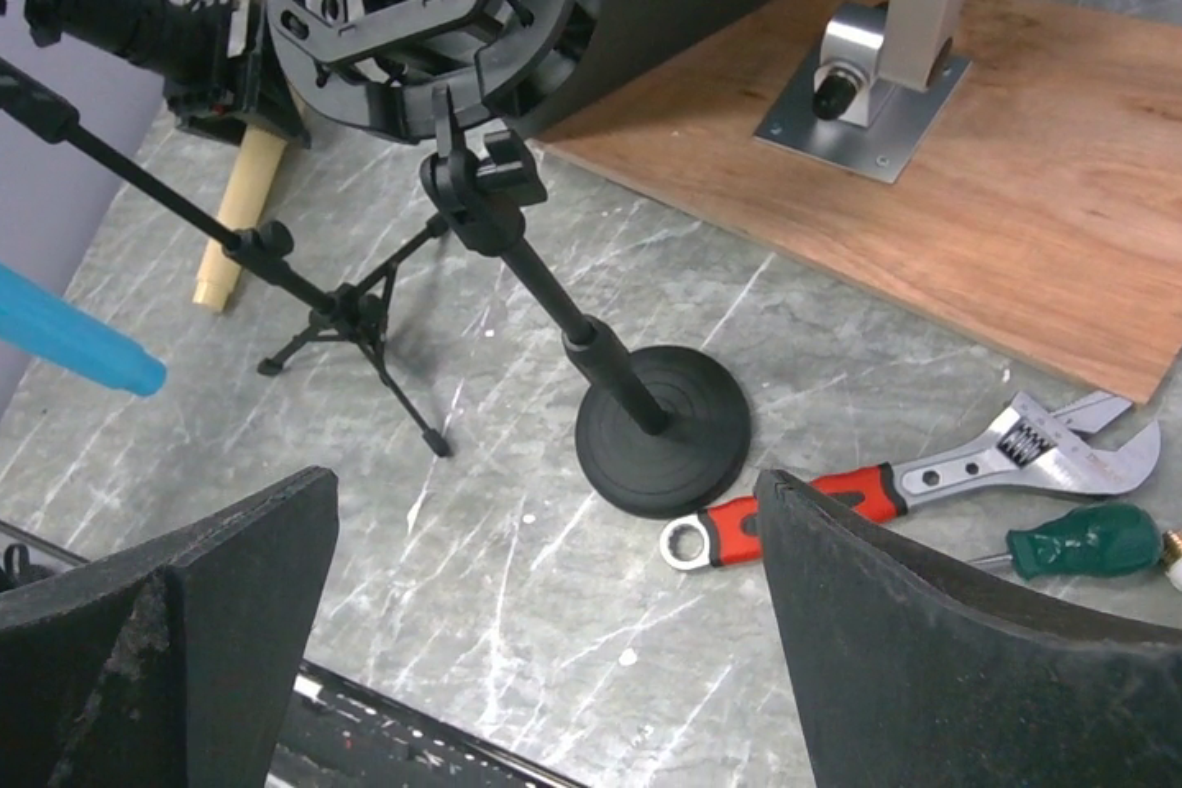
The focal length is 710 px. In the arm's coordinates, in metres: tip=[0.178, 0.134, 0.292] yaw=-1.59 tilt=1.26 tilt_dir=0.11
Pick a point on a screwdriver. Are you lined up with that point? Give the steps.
Screwdriver: pixel (1100, 542)
Where the gripper would land, going straight down: (748, 596)
Offset right in the picture: about 0.166 m
Offset up in the picture: about 0.016 m
Picture right, in the arm's axes = (cos(yaw), sin(yaw)) = (cos(-1.59), sin(-1.59)) = (-0.019, -1.000)
Picture up, in the arm's axes = (-sin(yaw), cos(yaw)) = (1.000, -0.019)
Move = offset right * picture right + offset up * picture up = 0.166 * (-0.019, -1.000) + 0.016 * (1.000, -0.019) = (0.013, -0.166) m
New position = tip + move = (0.178, 0.134) + (0.013, -0.166) = (0.191, -0.032) m
Distance to move = sqrt(0.013^2 + (-0.166)^2) = 0.167 m
Lined up (within 0.02 m)? 0.167 >= 0.02, so no
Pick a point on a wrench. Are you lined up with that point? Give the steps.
Wrench: pixel (1028, 452)
Where the gripper would land, going straight down: (748, 596)
Offset right in the picture: about 0.149 m
Offset up in the picture: about 0.066 m
Picture right, in the arm's axes = (cos(yaw), sin(yaw)) = (cos(-1.59), sin(-1.59)) = (-0.019, -1.000)
Picture up, in the arm's axes = (-sin(yaw), cos(yaw)) = (1.000, -0.019)
Move = offset right * picture right + offset up * picture up = 0.149 * (-0.019, -1.000) + 0.066 * (1.000, -0.019) = (0.063, -0.150) m
New position = tip + move = (0.178, 0.134) + (0.063, -0.150) = (0.241, -0.016) m
Distance to move = sqrt(0.063^2 + (-0.150)^2) = 0.163 m
Lined up (within 0.02 m)? 0.163 >= 0.02, so no
